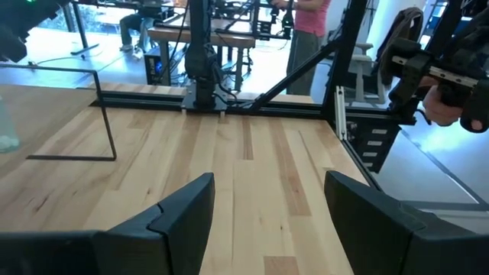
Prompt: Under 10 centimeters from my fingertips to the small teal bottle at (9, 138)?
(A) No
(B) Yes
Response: (A)

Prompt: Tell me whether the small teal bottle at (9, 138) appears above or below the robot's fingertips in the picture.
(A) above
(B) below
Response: (A)

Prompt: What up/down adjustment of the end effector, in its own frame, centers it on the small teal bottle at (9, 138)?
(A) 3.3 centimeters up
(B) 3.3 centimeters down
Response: (B)

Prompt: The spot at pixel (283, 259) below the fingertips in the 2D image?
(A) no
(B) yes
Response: (B)

